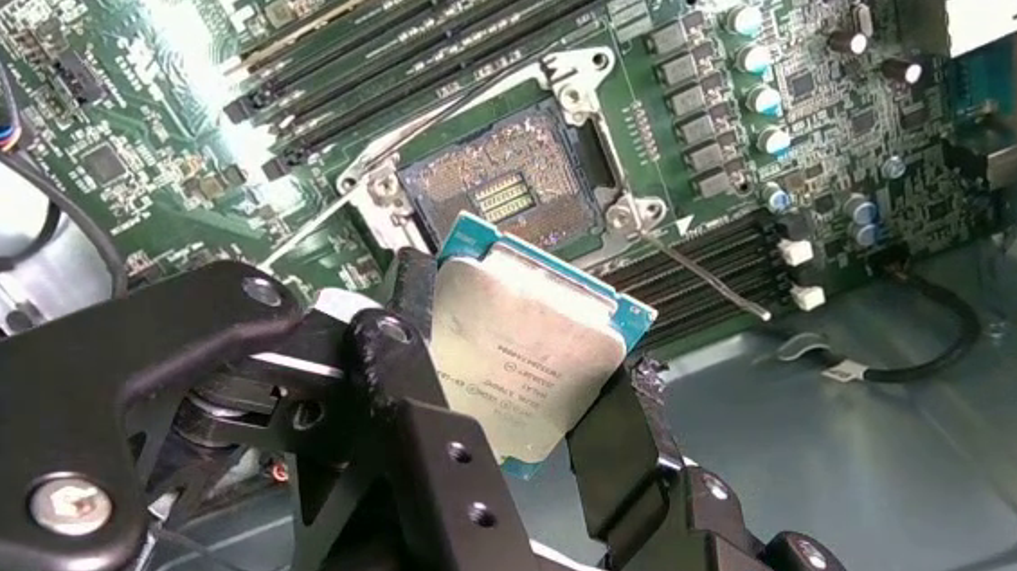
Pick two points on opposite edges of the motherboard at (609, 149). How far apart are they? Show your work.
Real span ~ 32.1 cm
Endpoints: (27, 149), (978, 149)
Apparent span = 978 - 27 = 951 px
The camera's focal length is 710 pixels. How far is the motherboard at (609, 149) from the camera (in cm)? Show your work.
Distance from the camera = focal length * real span / apparent span = 710 * 32.1 / 951 = 24.0 cm
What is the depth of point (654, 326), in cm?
28.2
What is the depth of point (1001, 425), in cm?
20.2
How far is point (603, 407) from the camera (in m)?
0.149
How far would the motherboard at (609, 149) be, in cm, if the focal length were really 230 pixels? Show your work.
Distance from the camera = focal length * real span / apparent span = 230 * 32.1 / 951 = 7.8 cm
